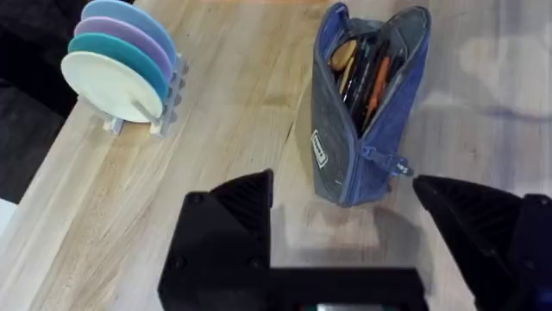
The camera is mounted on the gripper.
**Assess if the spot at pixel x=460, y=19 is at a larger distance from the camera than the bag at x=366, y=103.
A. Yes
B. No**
A. Yes

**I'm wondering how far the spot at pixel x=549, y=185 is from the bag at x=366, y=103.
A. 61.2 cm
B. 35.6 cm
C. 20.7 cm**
C. 20.7 cm

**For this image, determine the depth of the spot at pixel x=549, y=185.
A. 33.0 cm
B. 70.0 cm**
A. 33.0 cm

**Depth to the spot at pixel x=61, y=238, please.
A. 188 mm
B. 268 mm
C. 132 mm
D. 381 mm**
D. 381 mm

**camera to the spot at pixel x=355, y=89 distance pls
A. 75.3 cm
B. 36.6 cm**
B. 36.6 cm

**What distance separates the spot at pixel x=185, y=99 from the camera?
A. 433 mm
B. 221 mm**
A. 433 mm

